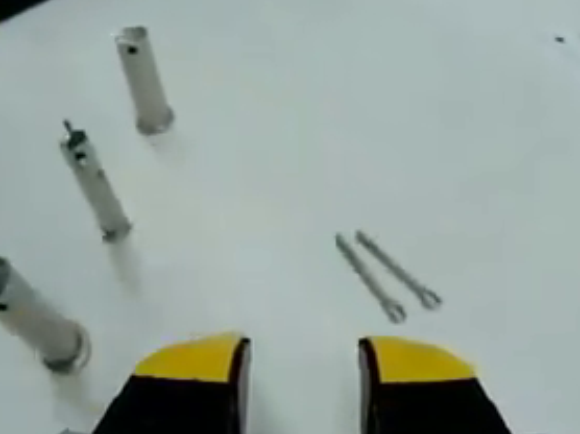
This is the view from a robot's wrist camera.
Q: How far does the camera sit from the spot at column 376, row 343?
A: The distance from the camera to the spot at column 376, row 343 is 4.1 inches.
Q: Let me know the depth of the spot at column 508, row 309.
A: The spot at column 508, row 309 lies at roughly 7.1 inches from the camera.
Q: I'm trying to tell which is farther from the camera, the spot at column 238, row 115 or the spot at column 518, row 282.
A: Between the spot at column 518, row 282 and the spot at column 238, row 115, the one that lies farther from the camera is the spot at column 238, row 115.
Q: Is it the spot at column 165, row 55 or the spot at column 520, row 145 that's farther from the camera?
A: Of the pair the spot at column 165, row 55 and the spot at column 520, row 145, the one farther out is the spot at column 165, row 55.
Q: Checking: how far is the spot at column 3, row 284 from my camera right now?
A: Along the camera's viewing axis, the spot at column 3, row 284 is 4.9 inches out.
